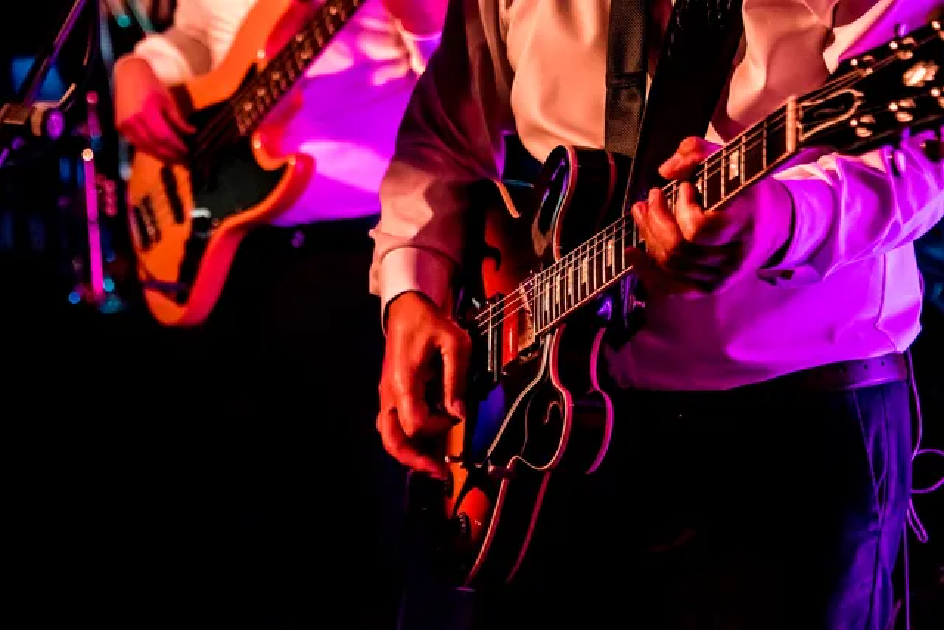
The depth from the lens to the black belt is 4.9 feet.
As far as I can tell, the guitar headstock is 3.9 feet from the camera.
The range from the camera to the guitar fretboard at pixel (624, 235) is 4.7 feet.
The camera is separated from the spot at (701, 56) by 4.8 feet.
